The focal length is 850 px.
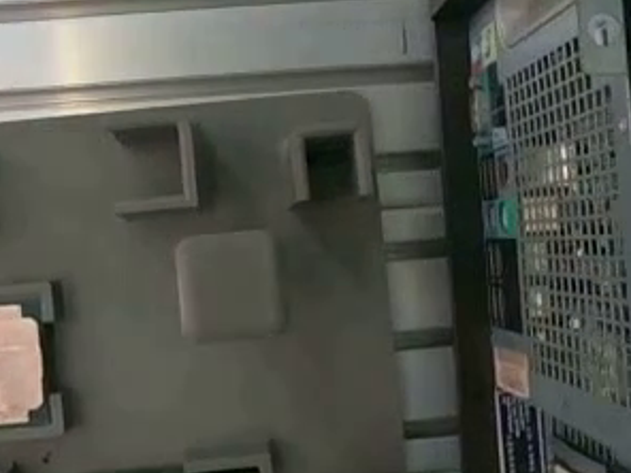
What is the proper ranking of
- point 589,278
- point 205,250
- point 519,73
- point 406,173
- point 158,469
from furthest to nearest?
point 406,173, point 158,469, point 519,73, point 589,278, point 205,250

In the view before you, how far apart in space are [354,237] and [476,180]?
5.7cm

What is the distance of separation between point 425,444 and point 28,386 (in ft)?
0.57

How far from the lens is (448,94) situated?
366 millimetres

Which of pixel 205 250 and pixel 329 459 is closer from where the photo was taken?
pixel 205 250

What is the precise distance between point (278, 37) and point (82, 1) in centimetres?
8.9

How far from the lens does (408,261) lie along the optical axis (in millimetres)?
383

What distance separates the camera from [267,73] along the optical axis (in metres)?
0.38

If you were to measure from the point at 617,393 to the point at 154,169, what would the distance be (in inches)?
8.10

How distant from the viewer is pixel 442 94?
1.203ft

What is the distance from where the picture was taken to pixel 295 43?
378 millimetres

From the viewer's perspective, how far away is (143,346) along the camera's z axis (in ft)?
1.19

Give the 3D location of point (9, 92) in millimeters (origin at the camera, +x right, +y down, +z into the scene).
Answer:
(-136, -64, 365)

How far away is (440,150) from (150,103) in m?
0.13

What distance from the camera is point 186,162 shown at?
327 mm

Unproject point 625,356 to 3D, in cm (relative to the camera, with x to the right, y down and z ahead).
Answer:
(8.7, 3.4, 24.7)

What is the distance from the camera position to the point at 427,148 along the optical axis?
1.258 feet

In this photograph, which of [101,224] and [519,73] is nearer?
[519,73]

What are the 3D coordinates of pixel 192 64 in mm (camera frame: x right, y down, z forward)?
(-55, -77, 373)

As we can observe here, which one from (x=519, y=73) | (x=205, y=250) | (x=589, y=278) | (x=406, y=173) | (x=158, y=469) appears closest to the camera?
(x=205, y=250)

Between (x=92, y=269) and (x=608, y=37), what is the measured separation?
0.748ft

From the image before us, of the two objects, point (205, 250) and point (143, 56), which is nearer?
point (205, 250)

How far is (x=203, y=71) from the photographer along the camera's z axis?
373 mm
